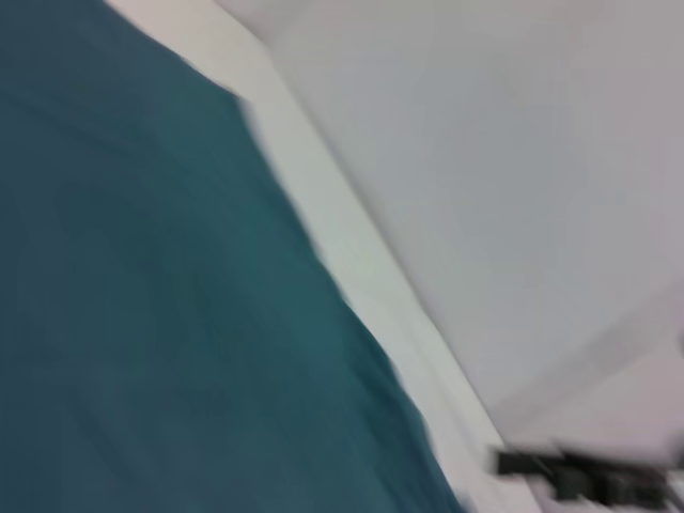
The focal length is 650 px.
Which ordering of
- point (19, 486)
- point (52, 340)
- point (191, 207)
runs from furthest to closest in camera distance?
point (191, 207)
point (52, 340)
point (19, 486)

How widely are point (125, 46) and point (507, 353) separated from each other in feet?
1.939

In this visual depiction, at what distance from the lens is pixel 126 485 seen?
30.5 centimetres

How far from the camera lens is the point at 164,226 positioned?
489 mm

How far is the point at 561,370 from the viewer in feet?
2.725

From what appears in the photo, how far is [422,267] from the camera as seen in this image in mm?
937

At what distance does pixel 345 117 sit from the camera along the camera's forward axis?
101.9 cm

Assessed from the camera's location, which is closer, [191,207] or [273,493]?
[273,493]

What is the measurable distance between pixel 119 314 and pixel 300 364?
174 mm

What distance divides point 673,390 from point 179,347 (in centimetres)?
61.6

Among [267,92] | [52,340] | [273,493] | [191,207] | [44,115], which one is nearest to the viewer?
[52,340]

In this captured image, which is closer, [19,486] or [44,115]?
[19,486]

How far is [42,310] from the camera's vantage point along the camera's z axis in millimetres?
333

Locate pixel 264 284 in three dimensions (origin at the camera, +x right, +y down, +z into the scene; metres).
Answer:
(-0.060, 0.021, 0.556)

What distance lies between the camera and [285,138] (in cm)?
92.6

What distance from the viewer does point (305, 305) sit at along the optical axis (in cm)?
59.0

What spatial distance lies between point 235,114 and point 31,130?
0.382 metres

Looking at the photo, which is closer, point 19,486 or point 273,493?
point 19,486

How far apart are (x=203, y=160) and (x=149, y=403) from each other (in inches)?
12.90

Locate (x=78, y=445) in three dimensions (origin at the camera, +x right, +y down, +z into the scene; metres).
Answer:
(-0.116, 0.084, 0.298)

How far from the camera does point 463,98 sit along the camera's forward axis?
920mm

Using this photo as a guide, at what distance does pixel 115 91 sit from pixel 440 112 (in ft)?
1.651

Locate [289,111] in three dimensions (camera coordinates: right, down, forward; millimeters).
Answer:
(-72, -237, 1034)
